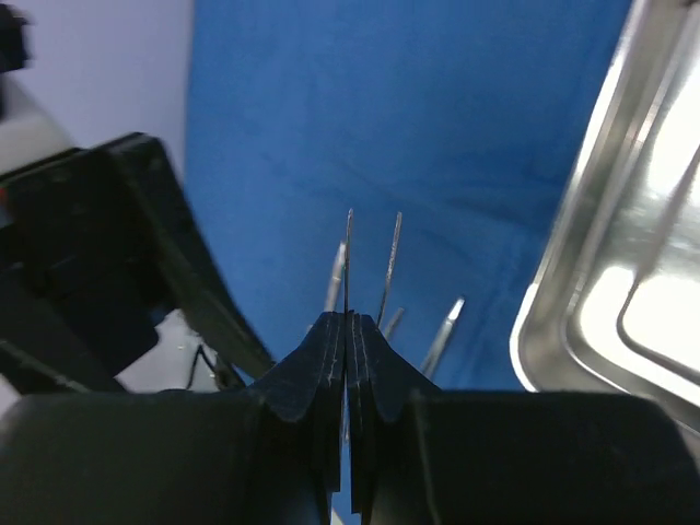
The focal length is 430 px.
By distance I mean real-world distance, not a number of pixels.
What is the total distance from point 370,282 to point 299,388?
0.310 m

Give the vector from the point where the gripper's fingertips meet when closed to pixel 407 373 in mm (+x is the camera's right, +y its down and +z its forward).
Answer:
(15, 4, -61)

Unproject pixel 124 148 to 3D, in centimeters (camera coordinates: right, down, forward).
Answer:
(-9.1, -4.6, 17.4)

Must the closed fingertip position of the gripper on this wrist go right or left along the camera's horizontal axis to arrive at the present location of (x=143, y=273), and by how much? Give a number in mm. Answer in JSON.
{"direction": "left", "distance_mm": 94}

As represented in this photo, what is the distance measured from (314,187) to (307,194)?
1.4 centimetres

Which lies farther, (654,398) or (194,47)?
(194,47)

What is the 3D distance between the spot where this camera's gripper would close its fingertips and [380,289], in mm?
232

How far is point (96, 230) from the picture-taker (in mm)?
180

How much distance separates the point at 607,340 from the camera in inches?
9.21

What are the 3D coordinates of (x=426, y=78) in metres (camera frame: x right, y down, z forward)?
(0.057, -0.132, 0.310)

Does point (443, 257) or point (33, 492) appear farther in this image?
point (443, 257)

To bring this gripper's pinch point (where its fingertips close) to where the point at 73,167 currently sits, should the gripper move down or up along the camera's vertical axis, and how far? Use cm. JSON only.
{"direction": "up", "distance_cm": 5.5}

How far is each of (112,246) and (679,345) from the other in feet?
0.889

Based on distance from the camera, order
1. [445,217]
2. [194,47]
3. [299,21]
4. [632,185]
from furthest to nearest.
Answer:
[194,47]
[299,21]
[445,217]
[632,185]

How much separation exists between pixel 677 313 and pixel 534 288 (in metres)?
0.067

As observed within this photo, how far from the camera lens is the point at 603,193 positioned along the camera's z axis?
0.742 ft

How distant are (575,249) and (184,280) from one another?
200 mm

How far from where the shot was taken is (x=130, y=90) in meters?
0.646

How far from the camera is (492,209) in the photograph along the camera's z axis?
28.0 centimetres

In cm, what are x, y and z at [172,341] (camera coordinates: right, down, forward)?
(-36.5, 16.8, 89.3)

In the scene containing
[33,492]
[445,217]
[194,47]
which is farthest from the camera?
[194,47]

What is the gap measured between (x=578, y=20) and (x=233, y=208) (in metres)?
0.465

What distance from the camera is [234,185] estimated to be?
584 mm

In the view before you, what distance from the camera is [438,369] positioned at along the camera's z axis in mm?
337

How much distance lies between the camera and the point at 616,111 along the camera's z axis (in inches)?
8.28

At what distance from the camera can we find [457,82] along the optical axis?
0.951 feet

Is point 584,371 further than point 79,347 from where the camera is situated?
Yes
